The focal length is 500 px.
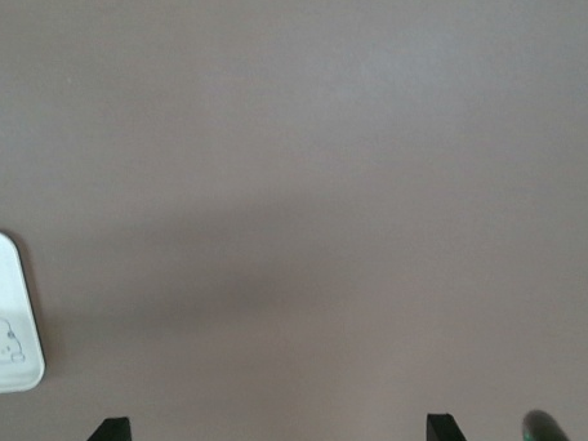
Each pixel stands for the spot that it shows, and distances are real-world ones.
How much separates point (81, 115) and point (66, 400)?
1.271ft

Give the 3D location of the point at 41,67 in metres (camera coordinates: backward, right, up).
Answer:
(-0.607, -0.299, 0.181)

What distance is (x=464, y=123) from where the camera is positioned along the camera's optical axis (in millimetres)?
592

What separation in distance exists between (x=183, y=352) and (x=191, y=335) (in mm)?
27

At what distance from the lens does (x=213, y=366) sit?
2.190 feet

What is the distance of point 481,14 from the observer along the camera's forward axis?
0.57 m

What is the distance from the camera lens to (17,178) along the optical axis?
63.3 cm

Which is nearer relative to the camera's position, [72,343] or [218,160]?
[218,160]

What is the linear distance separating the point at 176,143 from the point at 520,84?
415 mm

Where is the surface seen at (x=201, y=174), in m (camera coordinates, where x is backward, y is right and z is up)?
(-0.621, -0.113, 0.056)

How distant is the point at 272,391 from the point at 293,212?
0.815 feet

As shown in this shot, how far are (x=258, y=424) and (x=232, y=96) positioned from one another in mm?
438

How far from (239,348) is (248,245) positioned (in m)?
0.14

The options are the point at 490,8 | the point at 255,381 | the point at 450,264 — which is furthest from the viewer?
the point at 255,381

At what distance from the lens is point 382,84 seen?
1.933 feet

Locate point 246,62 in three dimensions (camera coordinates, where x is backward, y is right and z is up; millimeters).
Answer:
(-593, -55, 184)

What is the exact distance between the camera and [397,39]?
579 mm

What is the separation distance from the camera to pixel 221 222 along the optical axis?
0.63m

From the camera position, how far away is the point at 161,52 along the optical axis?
1.956 ft

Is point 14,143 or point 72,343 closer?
point 14,143

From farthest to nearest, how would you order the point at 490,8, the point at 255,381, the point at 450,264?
1. the point at 255,381
2. the point at 450,264
3. the point at 490,8

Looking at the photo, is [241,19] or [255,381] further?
[255,381]

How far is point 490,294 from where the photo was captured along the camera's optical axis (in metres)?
0.63
